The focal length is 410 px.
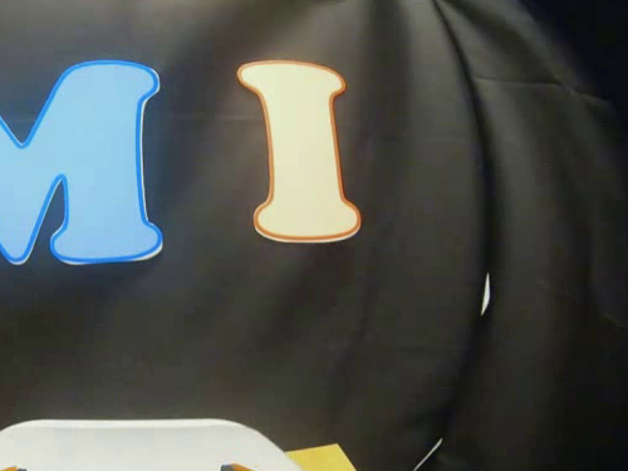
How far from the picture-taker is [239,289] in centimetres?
50.7

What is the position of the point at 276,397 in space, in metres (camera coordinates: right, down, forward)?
(-0.041, 0.268, 0.556)

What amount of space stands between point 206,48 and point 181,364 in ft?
1.567

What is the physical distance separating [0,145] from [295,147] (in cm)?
36.8

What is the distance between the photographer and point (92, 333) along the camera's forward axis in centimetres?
41.7

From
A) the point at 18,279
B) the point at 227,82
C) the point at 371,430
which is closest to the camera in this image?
the point at 18,279

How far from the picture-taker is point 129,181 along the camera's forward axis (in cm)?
42.9

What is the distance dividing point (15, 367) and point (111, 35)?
1.671 feet

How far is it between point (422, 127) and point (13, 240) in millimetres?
629

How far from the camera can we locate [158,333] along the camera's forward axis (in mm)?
459

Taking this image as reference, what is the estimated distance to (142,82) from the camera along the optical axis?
0.431 metres

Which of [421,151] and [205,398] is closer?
[205,398]

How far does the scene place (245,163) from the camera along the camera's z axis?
1.636ft

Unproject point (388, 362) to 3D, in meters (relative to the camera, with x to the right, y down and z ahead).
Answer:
(0.140, 0.224, 0.645)

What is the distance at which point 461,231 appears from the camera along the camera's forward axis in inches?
26.82

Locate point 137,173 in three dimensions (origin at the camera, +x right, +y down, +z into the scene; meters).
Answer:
(-0.198, -0.086, 0.433)

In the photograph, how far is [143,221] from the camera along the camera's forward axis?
43.9cm

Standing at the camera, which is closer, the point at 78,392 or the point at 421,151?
the point at 78,392

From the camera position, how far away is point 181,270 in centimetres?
46.7

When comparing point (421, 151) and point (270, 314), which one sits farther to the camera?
point (421, 151)

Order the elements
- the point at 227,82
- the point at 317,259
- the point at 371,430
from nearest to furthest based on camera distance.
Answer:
the point at 227,82, the point at 317,259, the point at 371,430

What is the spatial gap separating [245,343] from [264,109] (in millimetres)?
352

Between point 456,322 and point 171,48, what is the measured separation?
2.159 ft
